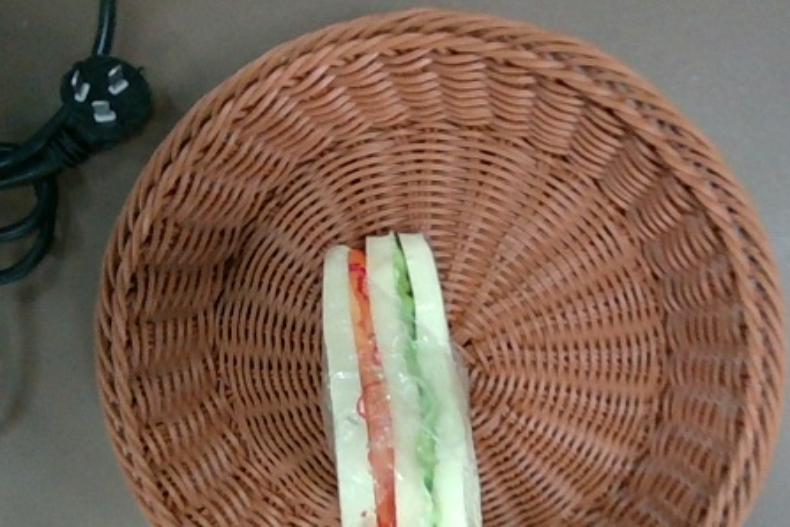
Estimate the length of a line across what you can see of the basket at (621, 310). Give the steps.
Physical size ≈ 28.9 cm
Edge pixels: (146, 515), (731, 178)
Size in the image = √((731 − 146)² + (515 − 178)²) = 675 px
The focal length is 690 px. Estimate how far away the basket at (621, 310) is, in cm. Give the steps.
Depth = focal length × physical size ÷ size in the image = 690 × 28.9 ÷ 675 = 29.5 cm
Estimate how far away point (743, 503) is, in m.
0.284
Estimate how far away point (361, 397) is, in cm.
25.9
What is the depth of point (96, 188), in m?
0.339
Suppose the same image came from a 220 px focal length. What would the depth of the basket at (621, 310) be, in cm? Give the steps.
Depth = focal length × physical size ÷ size in the image = 220 × 28.9 ÷ 675 = 9.4 cm
